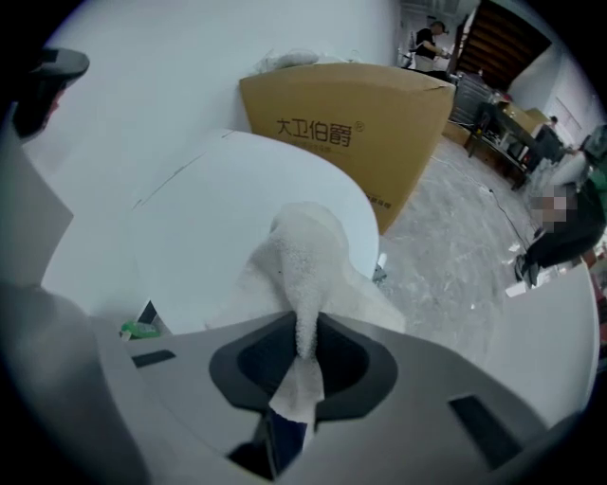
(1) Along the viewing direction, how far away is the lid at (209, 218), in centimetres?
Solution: Depth: 19.7 cm.
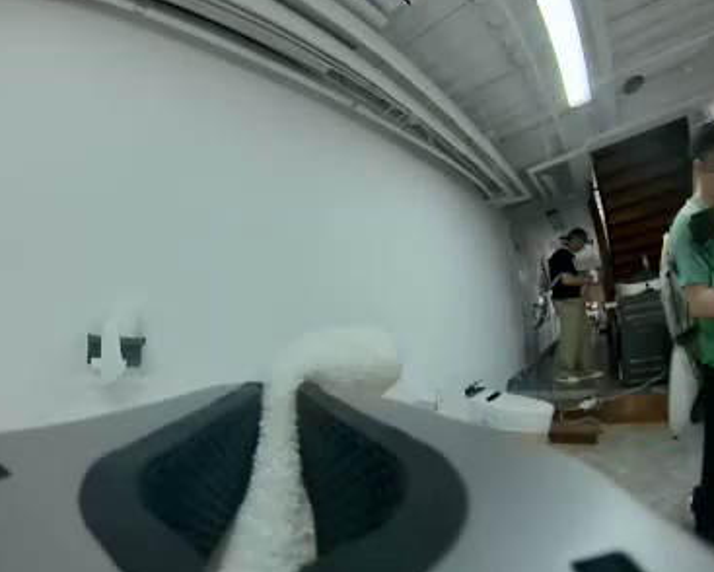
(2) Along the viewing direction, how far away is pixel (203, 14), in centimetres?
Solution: Depth: 89.5 cm.
